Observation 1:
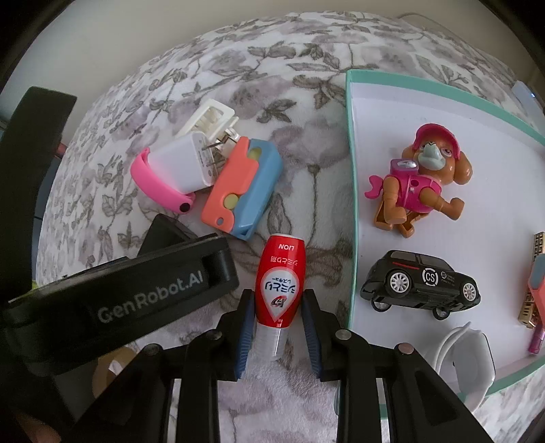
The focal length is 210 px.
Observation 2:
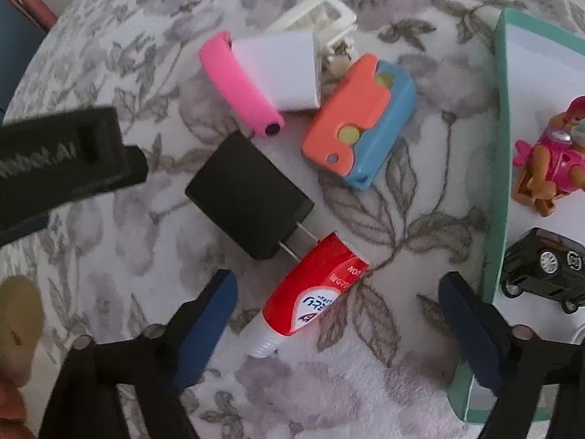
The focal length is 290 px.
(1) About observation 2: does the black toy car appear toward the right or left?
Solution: right
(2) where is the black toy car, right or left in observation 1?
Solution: right
